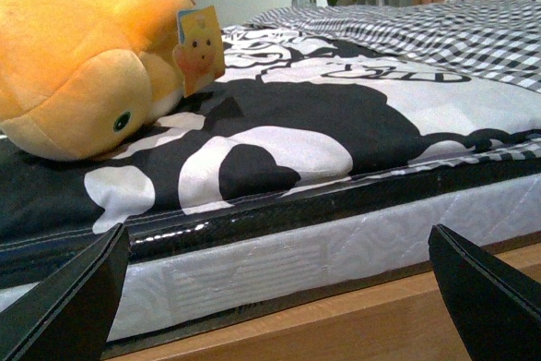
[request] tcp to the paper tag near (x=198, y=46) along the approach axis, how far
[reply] 0.258 meters.
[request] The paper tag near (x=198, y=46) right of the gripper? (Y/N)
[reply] N.
